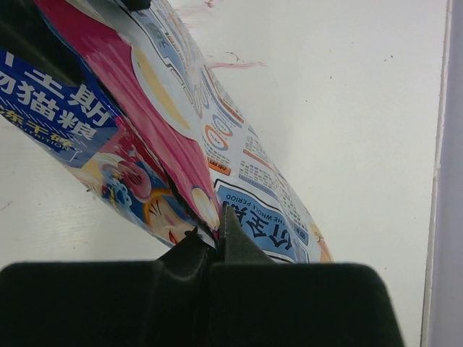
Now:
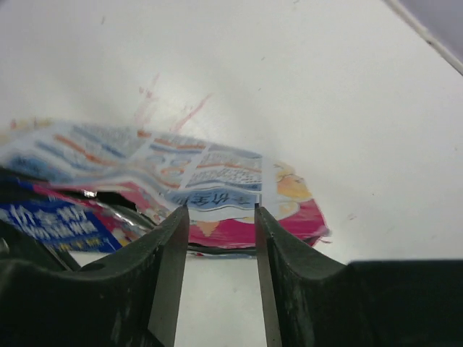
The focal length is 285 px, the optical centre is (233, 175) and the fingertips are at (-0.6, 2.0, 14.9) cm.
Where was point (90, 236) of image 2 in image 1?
[68, 135]
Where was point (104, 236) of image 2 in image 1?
[85, 147]
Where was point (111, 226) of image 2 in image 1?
[114, 149]
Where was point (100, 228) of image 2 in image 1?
[97, 141]
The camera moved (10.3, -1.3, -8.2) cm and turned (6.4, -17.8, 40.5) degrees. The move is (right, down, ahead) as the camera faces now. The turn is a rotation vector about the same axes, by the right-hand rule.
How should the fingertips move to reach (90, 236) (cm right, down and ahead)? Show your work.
Same point in image 1: (68, 135)
Lens distortion: small
Without the rotation = (68, 135) rotated by (-6.4, 17.8, -40.5) degrees = (186, 244)
Shift in x = 186 - 90 = 96 px
Pixels from centre = 186 - 233 = -47 px
Depth = (focal length · move right - pixels from centre · move ahead) / shift = (285 · 10.3 - (-47) · (-8.2)) / 96 = (2935.5 - 385.4) / 96 = 2550.1 / 96 = 26.6 cm
Right of the camera ≈ -13.5 cm
Down from the camera ≈ 5.8 cm
Offset = (right, down, depth) - fingertips = (-13.5, 5.8, 26.6) - (-0.6, 2.0, 14.9) = (-12.9, 3.8, 11.7) cm
Would the fingertips close on that exact spot? no
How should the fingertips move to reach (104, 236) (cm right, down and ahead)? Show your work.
Same point in image 1: (85, 147)
Lens distortion: small
Without the rotation = (85, 147) rotated by (-6.4, 17.8, -40.5) degrees = (203, 243)
Shift in x = 203 - 104 = 99 px
Pixels from centre = 203 - 233 = -30 px
Depth = (focal length · move right - pixels from centre · move ahead) / shift = (285 · 10.3 - (-30) · (-8.2)) / 99 = (2935.5 - 246) / 99 = 2689.5 / 99 = 27.2 cm
Right of the camera = (x - centre x) · depth / focal length = (104 - 233) · 27.2 / 285 = -12.3 cm
Down from the camera = (y - centre y) · depth / focal length = (236 - 175) · 27.2 / 285 = 5.8 cm
Offset = (right, down, depth) - fingertips = (-12.3, 5.8, 27.2) - (-0.6, 2.0, 14.9) = (-11.7, 3.8, 12.3) cm
Would the fingertips close on that exact spot? no
